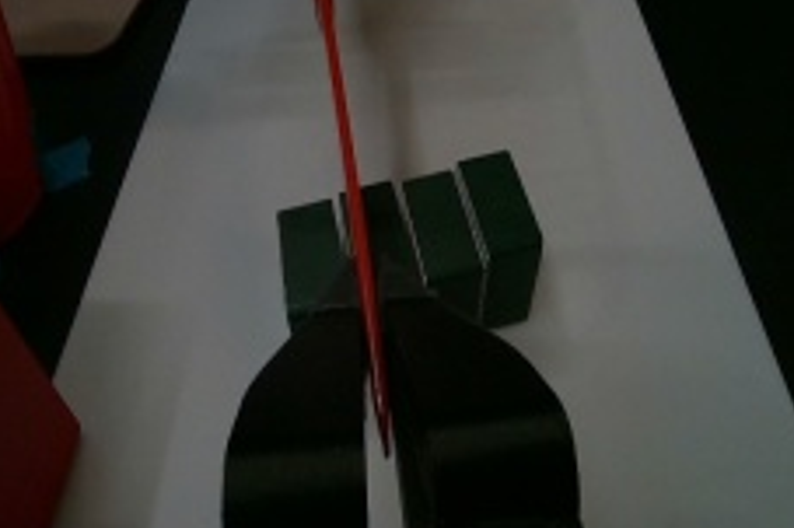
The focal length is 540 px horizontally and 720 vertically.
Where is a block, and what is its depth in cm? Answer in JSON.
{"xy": [505, 222], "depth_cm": 17.3}
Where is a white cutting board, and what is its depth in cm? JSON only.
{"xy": [645, 323], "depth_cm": 18.8}
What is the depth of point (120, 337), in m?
0.200
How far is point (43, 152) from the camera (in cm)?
25.7
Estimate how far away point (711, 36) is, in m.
0.266
